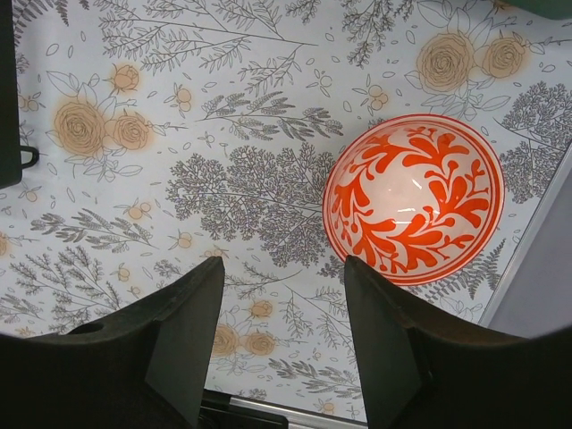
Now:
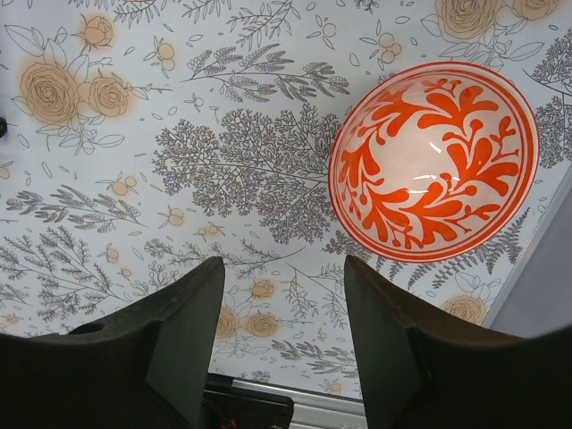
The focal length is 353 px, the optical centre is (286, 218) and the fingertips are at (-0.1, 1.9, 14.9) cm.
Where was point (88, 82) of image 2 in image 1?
[114, 120]
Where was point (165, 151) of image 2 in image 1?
[178, 181]
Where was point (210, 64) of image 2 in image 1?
[222, 107]
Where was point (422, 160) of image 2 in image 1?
[406, 194]
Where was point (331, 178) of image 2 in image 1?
[325, 208]
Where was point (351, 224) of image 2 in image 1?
[343, 250]
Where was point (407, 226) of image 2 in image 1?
[394, 253]
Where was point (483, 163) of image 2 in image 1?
[459, 198]
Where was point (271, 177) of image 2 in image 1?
[272, 206]
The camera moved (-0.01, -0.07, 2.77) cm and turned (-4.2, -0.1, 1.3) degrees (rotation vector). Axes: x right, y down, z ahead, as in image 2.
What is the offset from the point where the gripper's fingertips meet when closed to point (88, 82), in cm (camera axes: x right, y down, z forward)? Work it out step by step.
In image 1: (114, 120)
Lens distortion: small
Corrected for the turn = (114, 120) rotated by (4.2, 0.1, -1.3) degrees = (108, 96)
Disparity in x = 108 − 88 = 20 px
Pixels from centre = 108 − 286 = -178 px
Depth = (focal length × move right − pixels from centre × move ahead) ÷ disparity = (353 × (-0.01) − (-178) × 2.77) ÷ 20 = (-3.53 − (-493.06)) ÷ 20 = 489.53 ÷ 20 = 24.5 cm
Right of the camera ≈ -14.0 cm
Down from the camera ≈ -9.5 cm
Offset = (right, down, depth) − fingertips = (-14.0, -9.5, 24.5) − (-0.1, 1.9, 14.9) = (-13.9, -11.4, 9.6) cm
Between the fingers? no
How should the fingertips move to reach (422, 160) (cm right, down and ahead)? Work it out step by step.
In image 1: (406, 194)
Lens distortion: small
Corrected for the turn = (406, 194) rotated by (4.2, 0.1, -1.3) degrees = (407, 165)
Disparity in x = 407 − 422 = -15 px
Pixels from centre = 407 − 286 = 121 px
Depth = (focal length × move right − pixels from centre × move ahead) ÷ disparity = (353 × (-0.01) − 121 × 2.77) ÷ (-15) = (-3.53 − 335.17) ÷ (-15) = -338.7 ÷ (-15) = 22.6 cm
Right of the camera = (x − centre x) × depth ÷ focal length = (422 − 286) × 22.6 ÷ 353 = 8.7 cm
Down from the camera = (y − centre y) × depth ÷ focal length = (160 − 218) × 22.6 ÷ 353 = -3.7 cm
Offset = (right, down, depth) − fingertips = (8.7, -3.7, 22.6) − (-0.1, 1.9, 14.9) = (8.8, -5.6, 7.7) cm
Between the fingers? no
